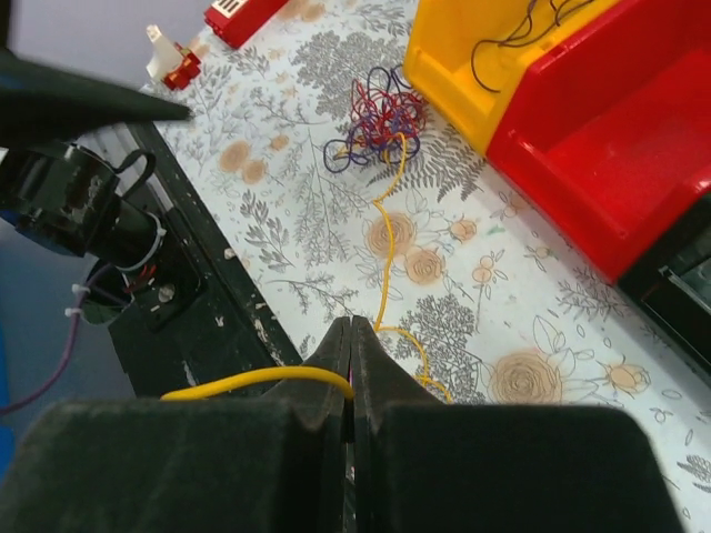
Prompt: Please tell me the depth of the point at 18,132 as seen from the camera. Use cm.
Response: Around 16.2 cm.

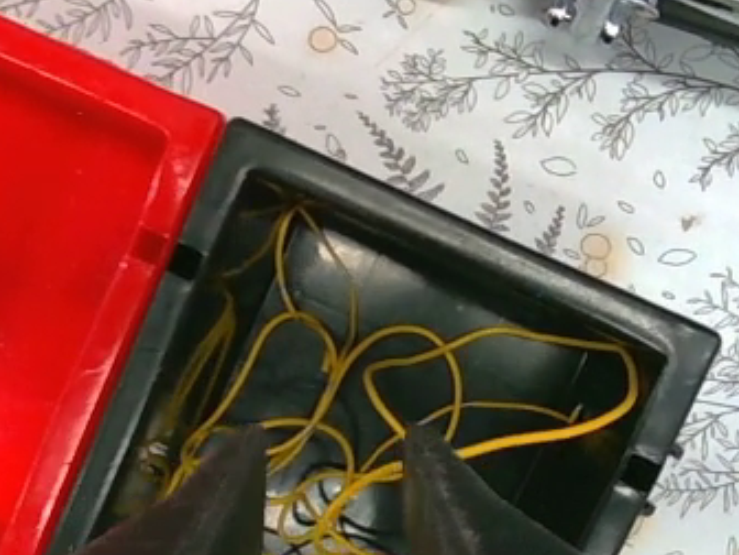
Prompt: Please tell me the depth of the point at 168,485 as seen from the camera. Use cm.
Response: Around 24.6 cm.

